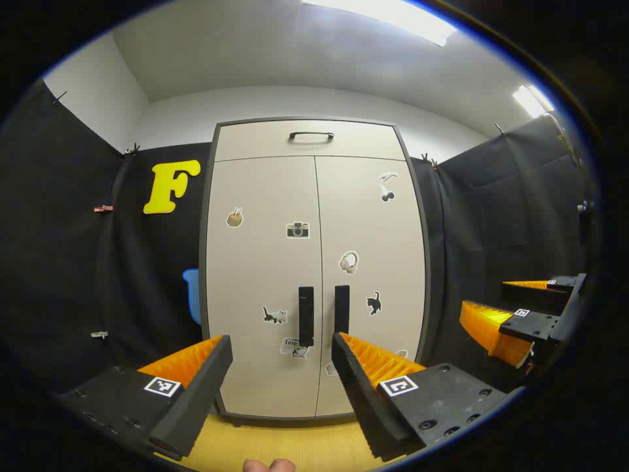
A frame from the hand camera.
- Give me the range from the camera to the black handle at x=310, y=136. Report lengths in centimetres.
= 52
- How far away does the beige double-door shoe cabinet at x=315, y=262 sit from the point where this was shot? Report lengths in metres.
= 0.44
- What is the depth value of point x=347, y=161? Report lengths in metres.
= 0.51
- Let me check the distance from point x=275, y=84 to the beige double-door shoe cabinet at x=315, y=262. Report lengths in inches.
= 86
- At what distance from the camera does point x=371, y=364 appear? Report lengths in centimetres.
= 10
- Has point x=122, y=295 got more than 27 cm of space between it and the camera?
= Yes.
